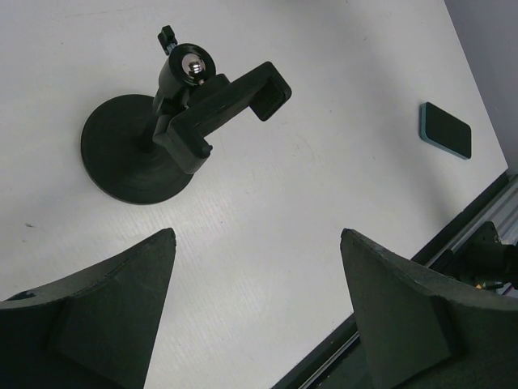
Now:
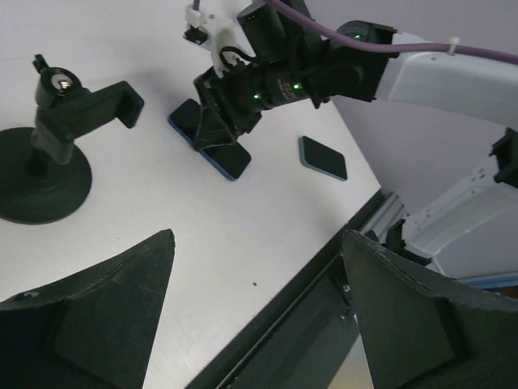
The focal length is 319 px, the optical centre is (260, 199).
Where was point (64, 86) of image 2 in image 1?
[195, 70]
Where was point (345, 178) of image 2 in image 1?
[468, 156]
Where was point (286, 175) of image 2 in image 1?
[402, 151]
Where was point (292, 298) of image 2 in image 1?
hidden
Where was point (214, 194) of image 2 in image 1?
[322, 174]
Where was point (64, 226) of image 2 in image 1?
[170, 207]
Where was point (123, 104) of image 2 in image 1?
[263, 93]
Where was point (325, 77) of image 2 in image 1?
out of view
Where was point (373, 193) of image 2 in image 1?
[498, 175]
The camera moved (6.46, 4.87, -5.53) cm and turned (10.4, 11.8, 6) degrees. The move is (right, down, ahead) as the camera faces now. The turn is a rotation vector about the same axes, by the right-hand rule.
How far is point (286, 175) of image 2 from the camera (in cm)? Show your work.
Same point in image 1: (402, 151)
Lens distortion: small
With the camera's turn undone = (402, 151) rotated by (-10.4, -11.8, -6) degrees = (325, 200)
Disparity in x = 325 - 286 = 39 px
Pixels from centre = 325 - 260 = 65 px
Depth = (focal length · move right - pixels from centre · move ahead) / disparity = (319 · 6.46 - 65 · (-5.53)) / 39 = (2060.74 - (-359.45)) / 39 = 2420.19 / 39 = 62.1 cm
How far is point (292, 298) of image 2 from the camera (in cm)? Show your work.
Same point in image 1: hidden, so can't triangulate
Depth ≈ 52.2 cm
